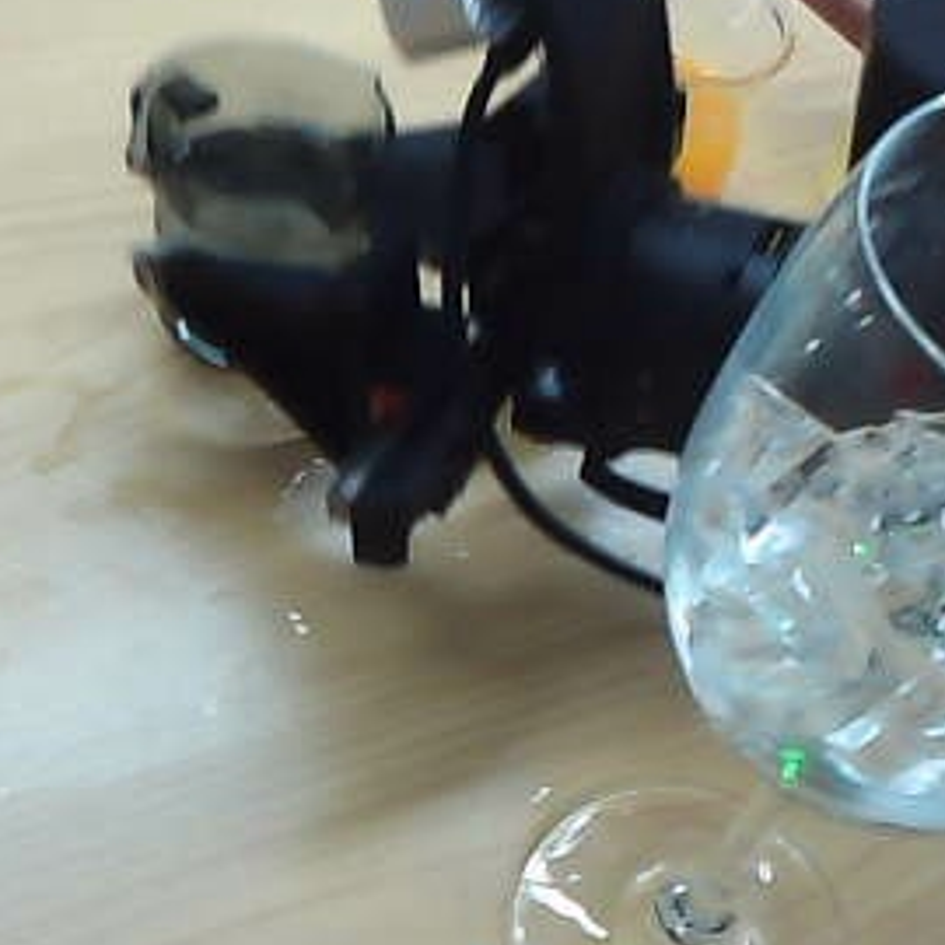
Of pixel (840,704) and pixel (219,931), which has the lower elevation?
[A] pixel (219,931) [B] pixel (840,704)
A
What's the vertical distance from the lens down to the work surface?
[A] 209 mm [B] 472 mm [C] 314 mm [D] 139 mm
C
